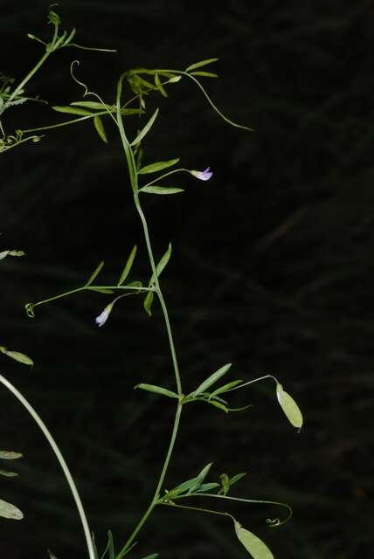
| the green stem at pixel (165, 315) distance to camera | 349mm |
